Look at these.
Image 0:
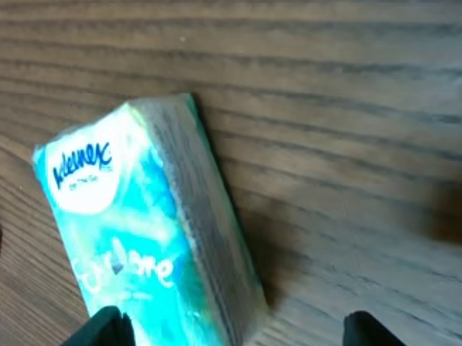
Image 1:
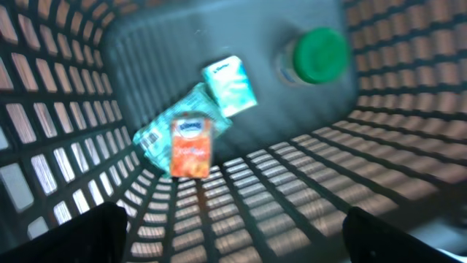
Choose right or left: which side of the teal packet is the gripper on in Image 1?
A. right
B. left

A.

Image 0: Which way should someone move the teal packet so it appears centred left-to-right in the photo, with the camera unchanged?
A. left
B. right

B.

